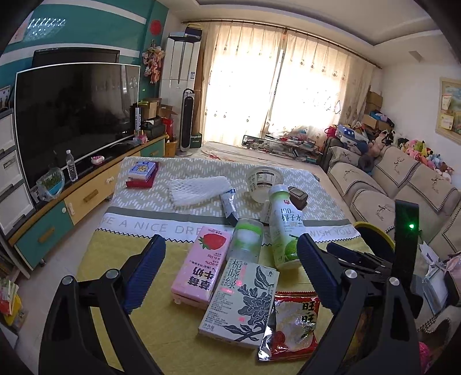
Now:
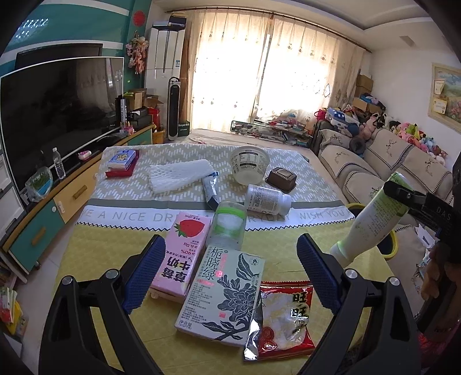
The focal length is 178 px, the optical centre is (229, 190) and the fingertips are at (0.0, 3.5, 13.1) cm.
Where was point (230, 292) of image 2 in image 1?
[248, 300]
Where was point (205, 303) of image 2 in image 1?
[226, 308]
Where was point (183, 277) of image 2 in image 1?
[207, 285]
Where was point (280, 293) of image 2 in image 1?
[292, 302]
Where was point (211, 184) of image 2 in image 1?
[230, 200]
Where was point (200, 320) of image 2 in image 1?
[222, 324]
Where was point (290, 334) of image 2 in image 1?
[299, 338]
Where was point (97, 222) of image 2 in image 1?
[119, 230]
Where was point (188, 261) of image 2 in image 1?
[212, 271]
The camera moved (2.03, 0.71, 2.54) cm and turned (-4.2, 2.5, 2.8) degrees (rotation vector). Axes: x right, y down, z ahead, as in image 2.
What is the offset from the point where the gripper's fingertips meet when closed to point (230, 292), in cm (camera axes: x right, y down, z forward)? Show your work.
In image 1: (248, 300)
Lens distortion: too large to triangulate
Depth ≈ 16.7 cm
Right of the camera ≈ 0.1 cm
Down from the camera ≈ 11.0 cm
Offset = (right, down, depth) - fingertips = (0.1, 11.0, 16.7) - (0.0, 3.5, 13.1) = (0.1, 7.5, 3.6) cm
Would the fingertips close on that exact spot? no
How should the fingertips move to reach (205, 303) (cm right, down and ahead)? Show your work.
In image 1: (226, 308)
Lens distortion: too large to triangulate
Depth ≈ 15.3 cm
Right of the camera ≈ -2.4 cm
Down from the camera ≈ 11.5 cm
Offset = (right, down, depth) - fingertips = (-2.4, 11.5, 15.3) - (0.0, 3.5, 13.1) = (-2.4, 8.0, 2.2) cm
Would the fingertips close on that exact spot? no
